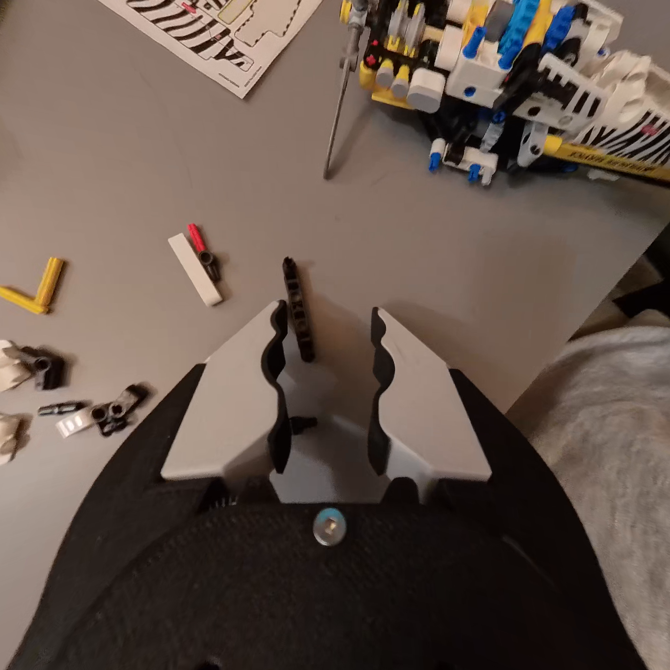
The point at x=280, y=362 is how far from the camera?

10.2 centimetres

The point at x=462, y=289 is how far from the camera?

16.9 centimetres

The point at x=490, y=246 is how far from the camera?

17.4 centimetres

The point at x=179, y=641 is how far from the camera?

3.8 centimetres

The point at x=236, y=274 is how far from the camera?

15.1 centimetres

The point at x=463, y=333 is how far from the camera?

16.8 centimetres

